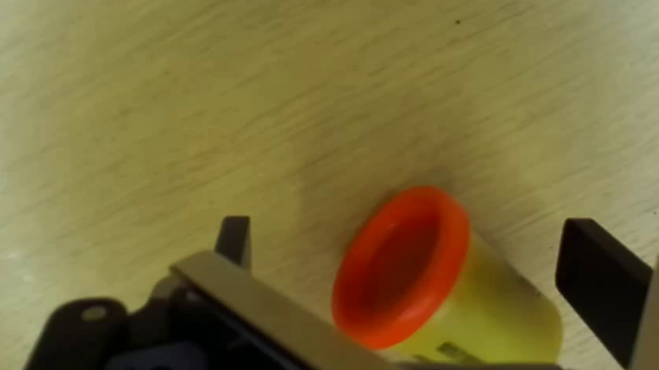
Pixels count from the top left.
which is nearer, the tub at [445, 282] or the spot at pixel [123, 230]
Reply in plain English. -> The tub at [445, 282] sits closer.
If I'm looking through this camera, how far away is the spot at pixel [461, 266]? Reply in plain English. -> About 162 millimetres.
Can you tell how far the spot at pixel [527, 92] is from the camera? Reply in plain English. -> Roughly 191 millimetres.
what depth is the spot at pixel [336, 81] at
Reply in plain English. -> The depth is 186 millimetres.
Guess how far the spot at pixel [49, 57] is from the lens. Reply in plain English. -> It's 179 millimetres away.
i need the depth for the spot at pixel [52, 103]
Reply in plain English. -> The depth is 183 millimetres.
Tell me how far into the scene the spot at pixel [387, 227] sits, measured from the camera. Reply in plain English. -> About 185 millimetres from the camera.
